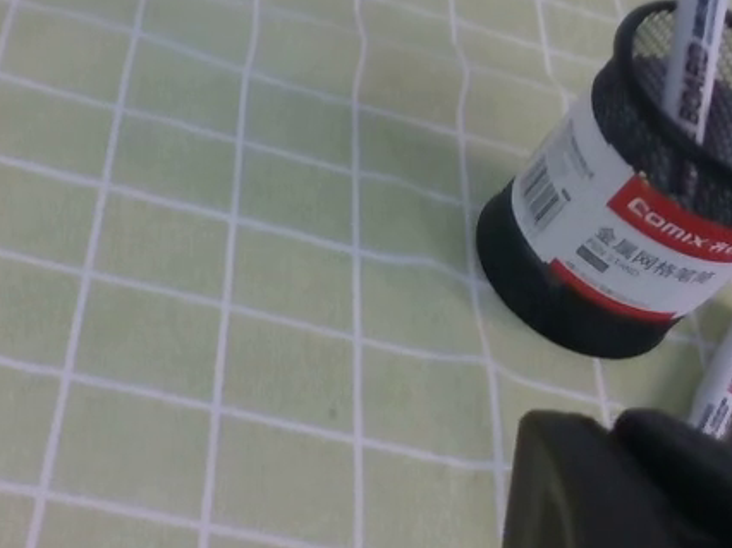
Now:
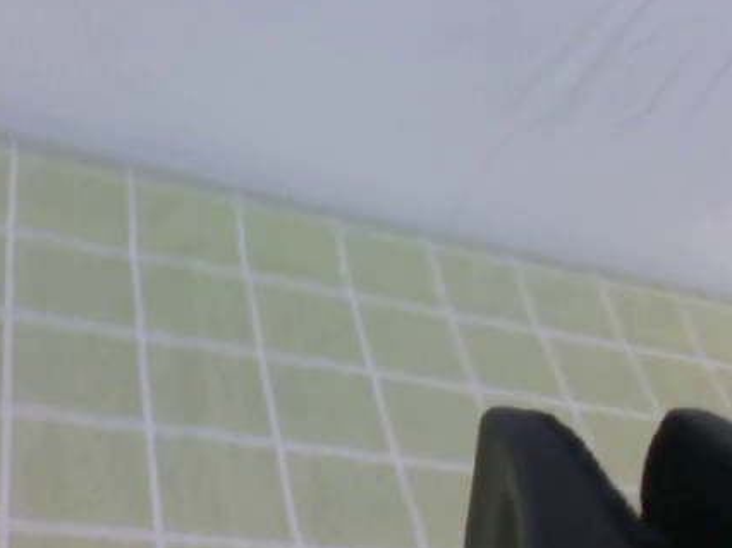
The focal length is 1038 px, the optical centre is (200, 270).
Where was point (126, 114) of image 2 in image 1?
out of view
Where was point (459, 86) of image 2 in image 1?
out of view
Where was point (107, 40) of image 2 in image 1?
out of view
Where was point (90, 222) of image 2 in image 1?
out of view
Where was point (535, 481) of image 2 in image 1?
on the gripper
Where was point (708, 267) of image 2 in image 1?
out of view
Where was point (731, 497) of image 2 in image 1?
on the gripper
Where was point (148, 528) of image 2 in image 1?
out of view
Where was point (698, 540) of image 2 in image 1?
on the gripper
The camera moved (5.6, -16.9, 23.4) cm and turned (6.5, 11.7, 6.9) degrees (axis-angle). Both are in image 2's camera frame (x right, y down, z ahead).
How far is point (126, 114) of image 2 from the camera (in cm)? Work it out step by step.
Match in image 1: out of view, so can't triangulate
Depth ≈ 42.9 cm
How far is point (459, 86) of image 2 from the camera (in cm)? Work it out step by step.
Match in image 1: out of view, so can't triangulate
Depth ≈ 43.7 cm
